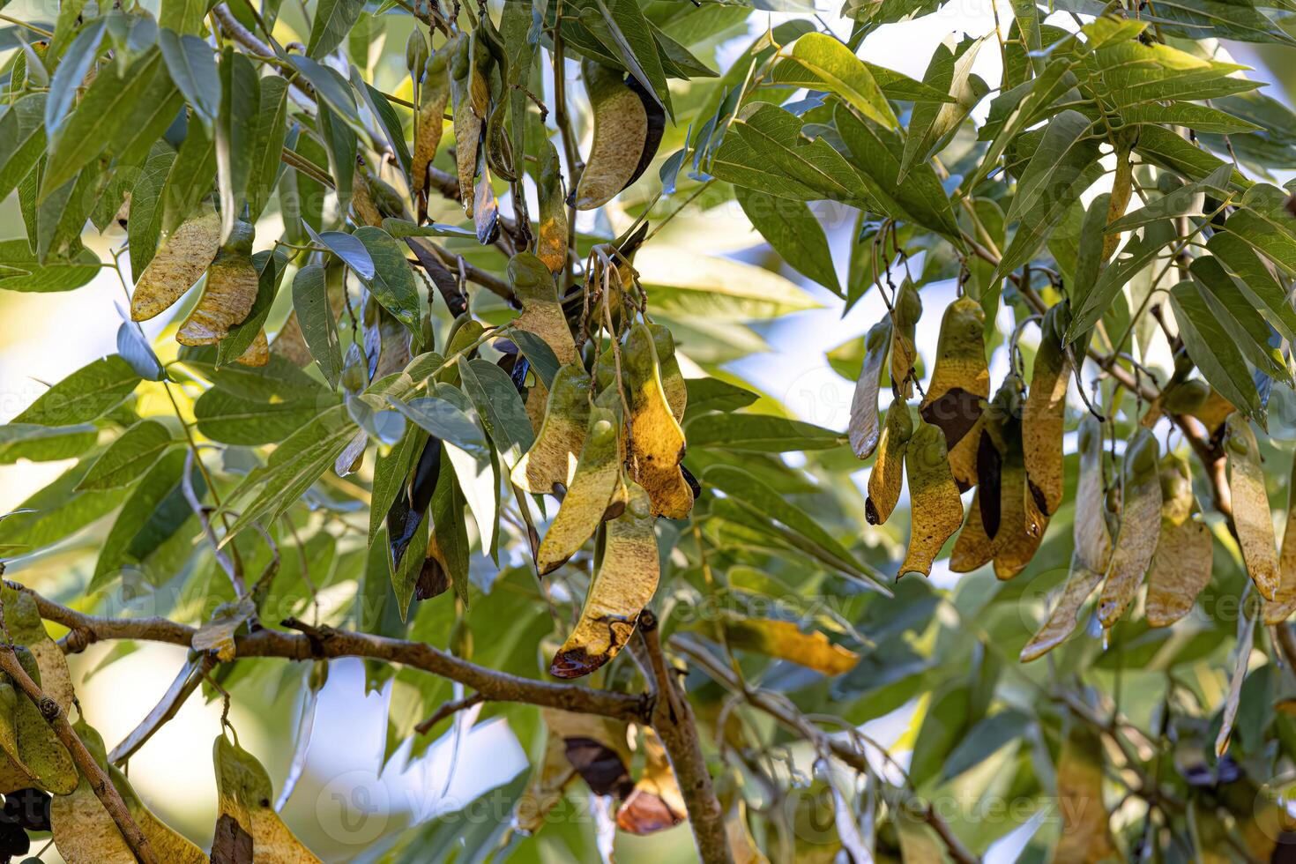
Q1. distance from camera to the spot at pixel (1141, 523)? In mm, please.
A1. 650 mm.

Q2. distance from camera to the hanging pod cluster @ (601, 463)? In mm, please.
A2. 530 mm.

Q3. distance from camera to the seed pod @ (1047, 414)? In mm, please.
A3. 641 mm.

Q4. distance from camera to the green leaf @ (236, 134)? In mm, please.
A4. 505 mm.

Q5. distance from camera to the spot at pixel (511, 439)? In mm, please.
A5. 576 mm.

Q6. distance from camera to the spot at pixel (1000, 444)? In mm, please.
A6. 649 mm.

